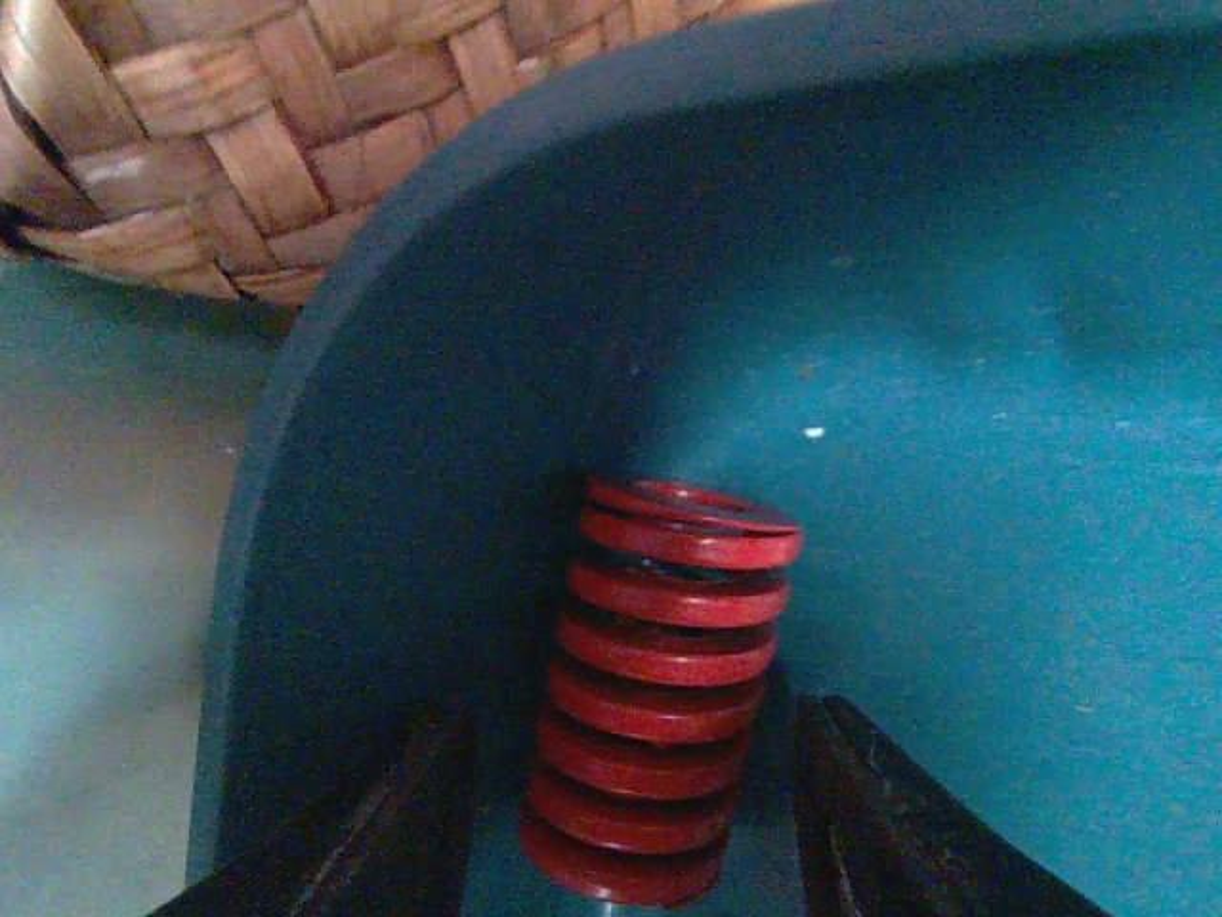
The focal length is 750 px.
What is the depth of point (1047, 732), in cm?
8.9
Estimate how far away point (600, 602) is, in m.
0.09
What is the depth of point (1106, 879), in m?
0.09
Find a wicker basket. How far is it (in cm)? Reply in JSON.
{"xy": [197, 144], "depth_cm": 7.0}
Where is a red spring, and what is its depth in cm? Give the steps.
Location: (669, 635)
Edge pixels: (548, 673), (754, 715)
Apparent span = sqrt((754 - 548)^2 + (715 - 673)^2) = 210 px
True span: about 2.7 cm
Depth = focal length * true span / apparent span = 750 * 2.7 / 210 = 9.6 cm
